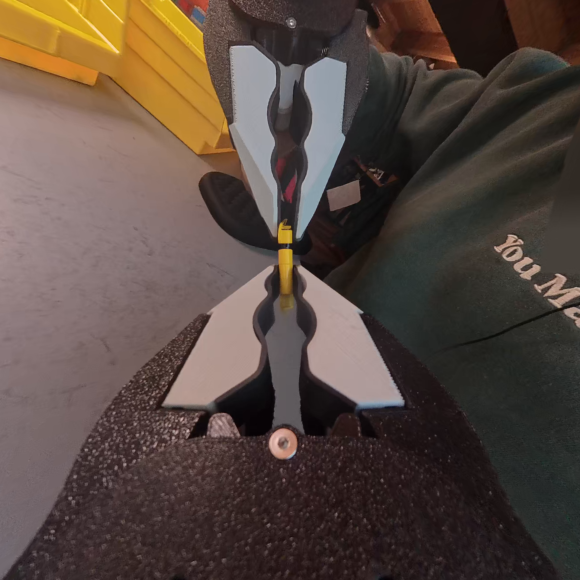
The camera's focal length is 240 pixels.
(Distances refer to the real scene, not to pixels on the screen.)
* **Euclidean distance pixel (285,320) to pixel (6,275):** 200 mm.
* **farther target (pixel (285,320), pixel (6,275)):** Pixel (285,320).
* **pixel (404,410) depth:** 63 mm.
* **lens-to-pixel (533,251) distance:** 173 mm.
* **farther item, pixel (383,49) vs pixel (575,308):** Pixel (383,49).
